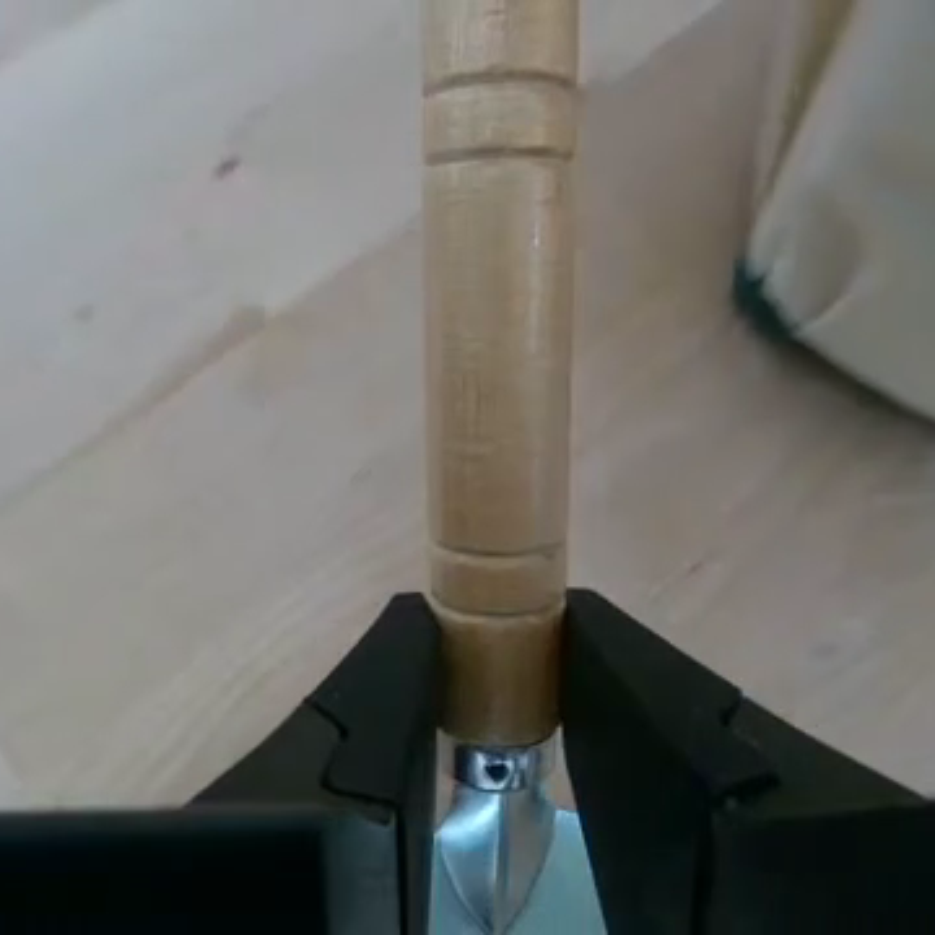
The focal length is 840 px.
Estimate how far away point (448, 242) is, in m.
0.090
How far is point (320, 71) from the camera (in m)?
0.203
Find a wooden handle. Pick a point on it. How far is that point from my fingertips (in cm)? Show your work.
Where the fingertips would meet: at (484, 622), depth: about 11.0 cm
Wooden handle: at (499, 42), depth: about 8.5 cm
Forward = object depth - fingertip depth = 8.5 - 11.0 = -2.5 cm
Right of the fingertips: about -0.1 cm
Down from the fingertips: about -6.3 cm
Distance = sqrt(forward^2 + right^2 + down^2) = sqrt((-2.5)^2 + (-0.1)^2 + (-6.3)^2) = 6.8 cm
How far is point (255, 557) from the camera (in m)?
0.169
